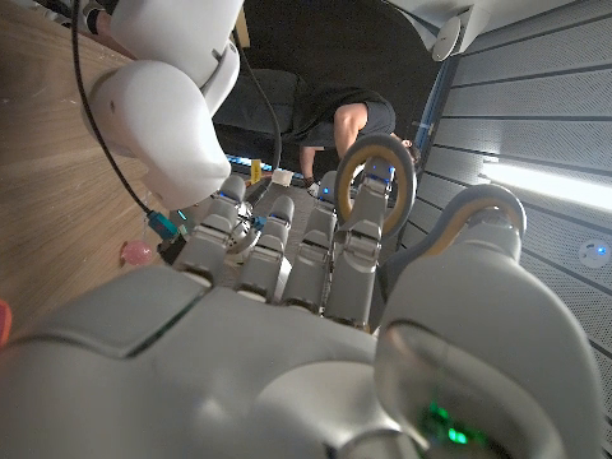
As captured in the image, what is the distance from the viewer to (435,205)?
200.6 cm

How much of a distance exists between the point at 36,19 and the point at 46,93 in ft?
0.175

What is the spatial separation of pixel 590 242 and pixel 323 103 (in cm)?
132.3

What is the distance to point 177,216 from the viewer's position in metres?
0.301

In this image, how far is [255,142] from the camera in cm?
195.7

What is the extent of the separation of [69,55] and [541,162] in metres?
1.713

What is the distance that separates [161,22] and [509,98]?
1.914 metres

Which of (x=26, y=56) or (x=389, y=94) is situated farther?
(x=389, y=94)

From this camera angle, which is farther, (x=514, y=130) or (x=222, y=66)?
(x=514, y=130)

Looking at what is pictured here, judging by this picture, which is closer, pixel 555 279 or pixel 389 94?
pixel 555 279

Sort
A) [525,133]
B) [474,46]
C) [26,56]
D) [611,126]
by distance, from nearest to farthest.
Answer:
[26,56], [611,126], [525,133], [474,46]

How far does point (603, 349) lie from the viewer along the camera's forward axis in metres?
0.940

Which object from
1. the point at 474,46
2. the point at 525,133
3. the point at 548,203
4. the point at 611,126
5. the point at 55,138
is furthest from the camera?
the point at 474,46

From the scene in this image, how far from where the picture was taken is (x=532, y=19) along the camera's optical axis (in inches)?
57.52

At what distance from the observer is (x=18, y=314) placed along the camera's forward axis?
11.60 inches

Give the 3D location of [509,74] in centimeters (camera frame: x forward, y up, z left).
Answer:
(155.7, 84.5, -120.1)

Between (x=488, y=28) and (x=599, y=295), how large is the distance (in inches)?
63.85

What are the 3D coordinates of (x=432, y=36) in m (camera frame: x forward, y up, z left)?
(1.912, 1.241, -0.889)

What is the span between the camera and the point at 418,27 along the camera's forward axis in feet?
6.368

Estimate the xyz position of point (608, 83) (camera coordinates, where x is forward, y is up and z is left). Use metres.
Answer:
(1.051, 0.567, -1.267)

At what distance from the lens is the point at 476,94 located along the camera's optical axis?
5.875ft

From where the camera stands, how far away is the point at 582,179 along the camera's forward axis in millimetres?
1093

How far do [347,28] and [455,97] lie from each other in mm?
890
